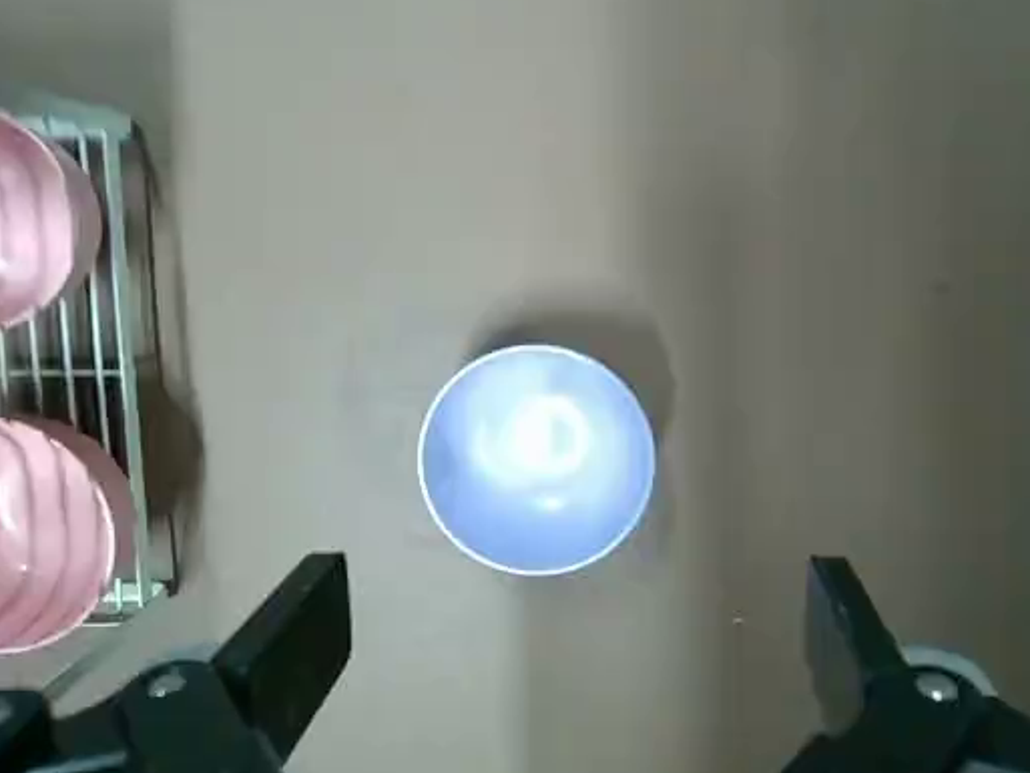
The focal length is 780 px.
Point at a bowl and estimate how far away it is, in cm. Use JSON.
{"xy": [537, 444], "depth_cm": 49.8}
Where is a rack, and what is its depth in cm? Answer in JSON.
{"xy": [69, 364], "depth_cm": 48.6}
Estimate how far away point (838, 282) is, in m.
0.500
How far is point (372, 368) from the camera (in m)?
0.502
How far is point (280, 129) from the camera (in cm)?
48.7
